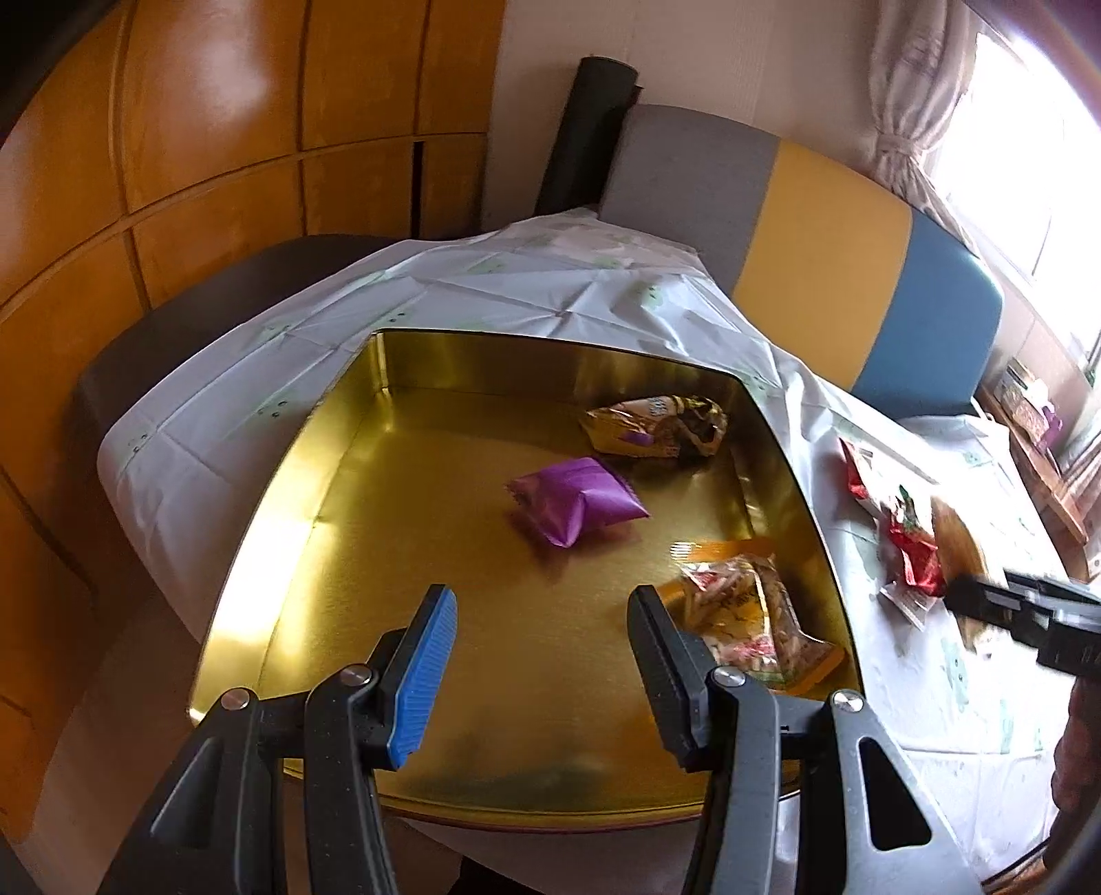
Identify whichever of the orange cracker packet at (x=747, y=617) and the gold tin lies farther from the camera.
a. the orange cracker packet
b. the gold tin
b

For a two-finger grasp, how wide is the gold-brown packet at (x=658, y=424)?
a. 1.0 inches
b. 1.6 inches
b

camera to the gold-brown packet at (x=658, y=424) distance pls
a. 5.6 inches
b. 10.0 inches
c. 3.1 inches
b

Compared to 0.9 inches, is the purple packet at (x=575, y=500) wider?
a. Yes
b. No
a

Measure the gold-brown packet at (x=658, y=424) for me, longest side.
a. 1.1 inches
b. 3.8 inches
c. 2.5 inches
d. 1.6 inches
b

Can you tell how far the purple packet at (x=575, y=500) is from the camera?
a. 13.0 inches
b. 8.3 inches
b

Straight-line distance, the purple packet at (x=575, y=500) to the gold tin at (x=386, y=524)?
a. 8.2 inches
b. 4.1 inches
b

